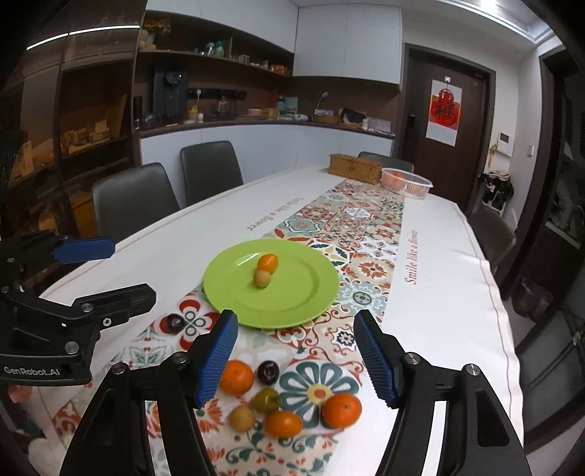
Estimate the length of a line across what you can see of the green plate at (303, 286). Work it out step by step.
Real size ≈ 21.5 cm
Opposite edges: (203, 283), (339, 283)
Size in the image = 339 - 203 = 136 px
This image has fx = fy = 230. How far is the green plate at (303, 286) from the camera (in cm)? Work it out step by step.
Depth = focal length · real size / size in the image = 230 · 21.5 / 136 = 36.4 cm
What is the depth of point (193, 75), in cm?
115.3
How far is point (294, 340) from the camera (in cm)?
28.2
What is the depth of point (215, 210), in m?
0.61
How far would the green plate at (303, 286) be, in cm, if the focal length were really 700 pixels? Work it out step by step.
Depth = focal length · real size / size in the image = 700 · 21.5 / 136 = 110.7 cm
